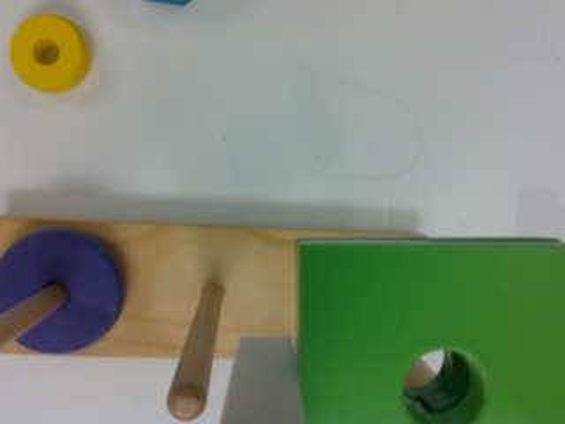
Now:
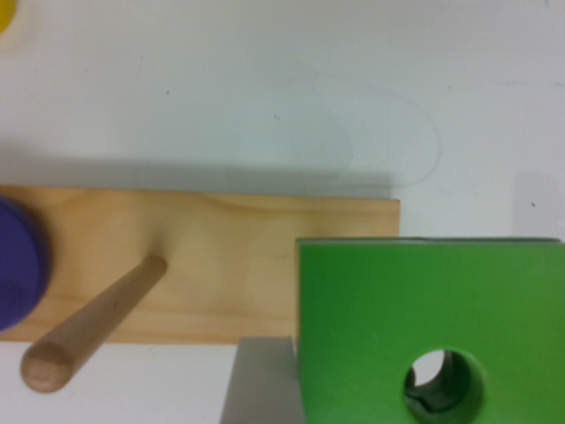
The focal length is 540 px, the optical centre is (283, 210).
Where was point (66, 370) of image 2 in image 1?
[202, 403]
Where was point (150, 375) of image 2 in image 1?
hidden
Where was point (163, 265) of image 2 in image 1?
[221, 292]
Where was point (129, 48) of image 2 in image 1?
[191, 100]
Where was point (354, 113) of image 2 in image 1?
[386, 157]
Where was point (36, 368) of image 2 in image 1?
[182, 403]
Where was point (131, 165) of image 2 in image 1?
[191, 201]
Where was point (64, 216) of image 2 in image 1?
[137, 248]
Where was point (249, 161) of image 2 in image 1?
[294, 199]
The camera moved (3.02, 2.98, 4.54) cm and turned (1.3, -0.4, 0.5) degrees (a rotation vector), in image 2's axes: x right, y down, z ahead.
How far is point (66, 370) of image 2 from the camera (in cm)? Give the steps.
In image 1: (202, 403)
Lens distortion: small
With the camera's turn undone = (202, 403) rotated by (-1.3, 0.4, -0.5) degrees = (207, 417)
Disparity in x = 207 - 66 = 141 px
Pixels from centre = 207 - 283 = -76 px
Depth = (focal length * move right - pixels from centre * move ahead) / disparity = (540 * 3.02 - (-76) * 4.54) / 141 = (1630.8 - (-345.04)) / 141 = 1975.84 / 141 = 14.0 cm
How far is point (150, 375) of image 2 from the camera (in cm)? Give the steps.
In image 1: hidden, so can't triangulate
Depth by eye ≈ 33.0 cm
